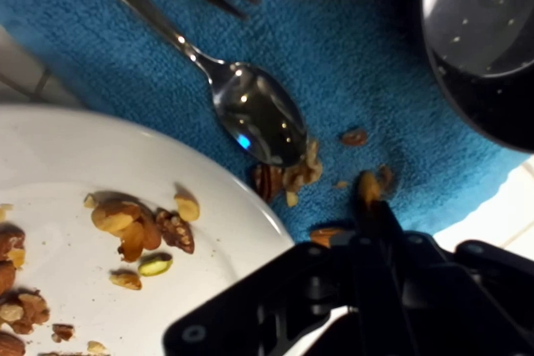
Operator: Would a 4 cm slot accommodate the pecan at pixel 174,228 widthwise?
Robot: Yes.
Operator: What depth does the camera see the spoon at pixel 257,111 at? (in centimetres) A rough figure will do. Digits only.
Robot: 15
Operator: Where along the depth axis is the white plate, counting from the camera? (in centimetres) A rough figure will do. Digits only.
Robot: 14
